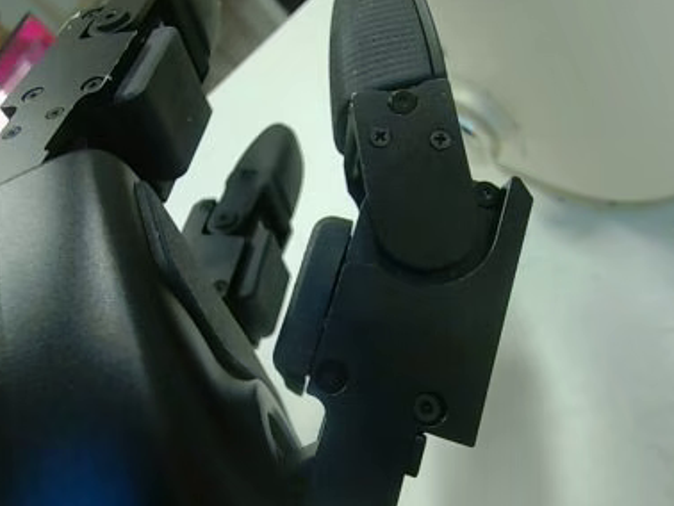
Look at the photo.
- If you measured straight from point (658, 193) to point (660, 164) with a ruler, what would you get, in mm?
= 10
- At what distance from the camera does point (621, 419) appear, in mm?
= 135
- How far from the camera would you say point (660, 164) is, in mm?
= 150
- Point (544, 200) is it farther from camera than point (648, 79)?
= yes
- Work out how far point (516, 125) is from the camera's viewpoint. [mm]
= 162
